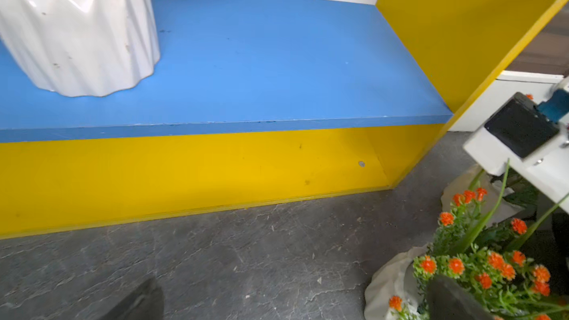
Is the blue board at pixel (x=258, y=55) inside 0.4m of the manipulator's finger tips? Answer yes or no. yes
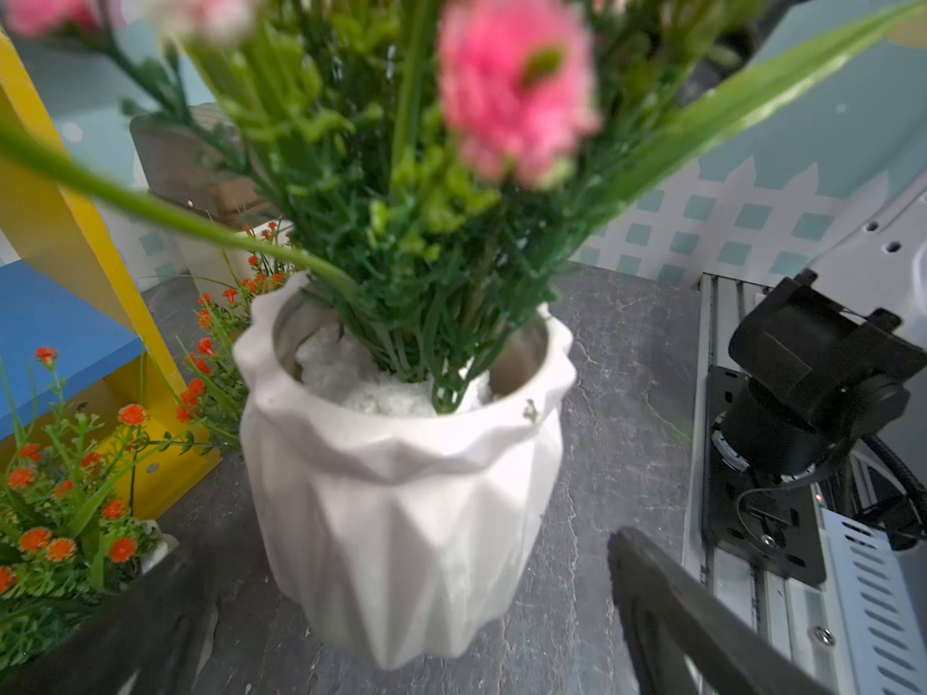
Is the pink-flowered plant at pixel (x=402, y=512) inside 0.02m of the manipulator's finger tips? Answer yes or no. no
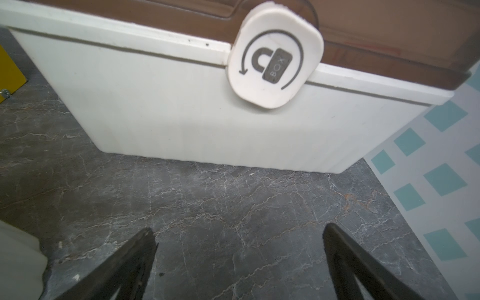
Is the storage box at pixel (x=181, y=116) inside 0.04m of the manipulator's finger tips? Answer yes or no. no
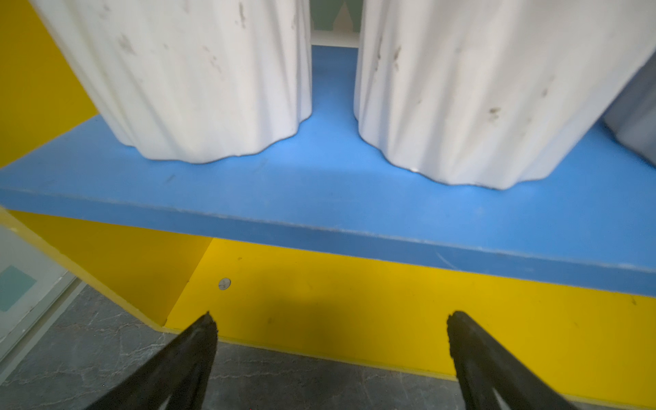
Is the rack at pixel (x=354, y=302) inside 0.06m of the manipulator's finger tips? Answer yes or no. no
